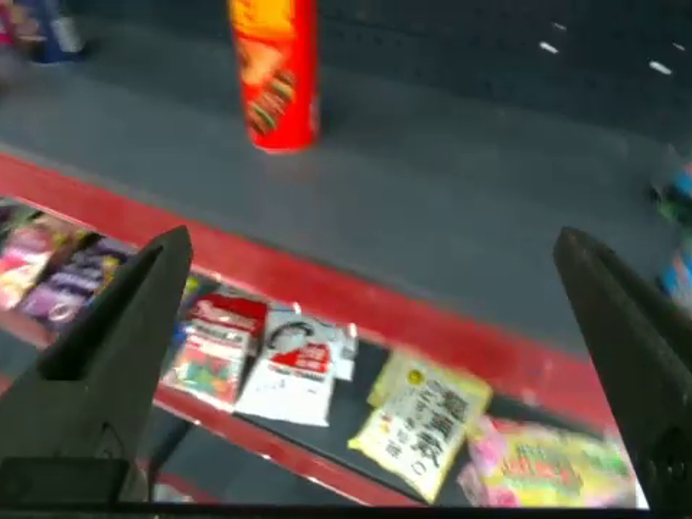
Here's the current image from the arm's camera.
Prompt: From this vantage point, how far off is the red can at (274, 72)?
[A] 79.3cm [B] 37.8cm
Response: [B] 37.8cm

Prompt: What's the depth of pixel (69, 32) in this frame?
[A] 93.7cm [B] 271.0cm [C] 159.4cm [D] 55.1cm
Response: [D] 55.1cm

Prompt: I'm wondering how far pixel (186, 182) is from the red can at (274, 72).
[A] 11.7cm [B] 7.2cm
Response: [A] 11.7cm

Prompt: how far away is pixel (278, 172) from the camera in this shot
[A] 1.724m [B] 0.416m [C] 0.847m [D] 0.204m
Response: [B] 0.416m

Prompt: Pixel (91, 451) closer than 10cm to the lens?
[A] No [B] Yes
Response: [B] Yes

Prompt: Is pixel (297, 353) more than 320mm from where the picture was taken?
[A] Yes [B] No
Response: [A] Yes

